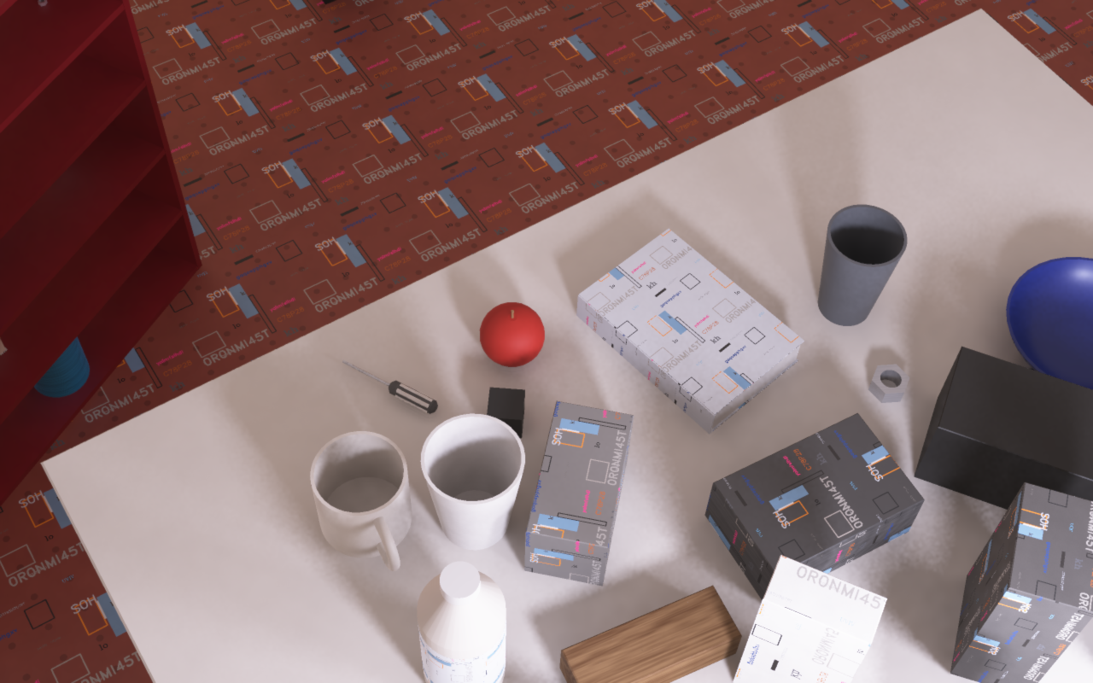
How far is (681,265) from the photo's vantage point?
1.425m

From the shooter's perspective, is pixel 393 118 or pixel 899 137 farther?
pixel 393 118

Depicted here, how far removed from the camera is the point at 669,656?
1.189 m

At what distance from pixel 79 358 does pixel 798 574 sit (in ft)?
4.522

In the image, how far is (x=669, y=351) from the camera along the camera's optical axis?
53.81 inches

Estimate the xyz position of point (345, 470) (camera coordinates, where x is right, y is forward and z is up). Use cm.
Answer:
(-18.0, 129.7, -11.6)

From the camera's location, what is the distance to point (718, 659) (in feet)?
4.020

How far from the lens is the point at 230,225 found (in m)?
2.372

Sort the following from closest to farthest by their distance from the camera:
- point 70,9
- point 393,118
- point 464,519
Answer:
point 464,519 → point 70,9 → point 393,118

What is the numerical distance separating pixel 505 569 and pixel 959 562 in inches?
15.89

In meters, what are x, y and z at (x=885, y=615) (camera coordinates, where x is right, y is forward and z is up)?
(0.294, 1.258, -0.238)

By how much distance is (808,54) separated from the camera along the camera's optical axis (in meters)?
2.632

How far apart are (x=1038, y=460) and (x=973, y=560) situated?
0.364 ft

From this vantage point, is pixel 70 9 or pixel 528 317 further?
pixel 70 9

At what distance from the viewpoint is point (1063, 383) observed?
1.292 metres

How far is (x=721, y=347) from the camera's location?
1.371 m

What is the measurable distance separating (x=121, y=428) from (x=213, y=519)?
0.135 m
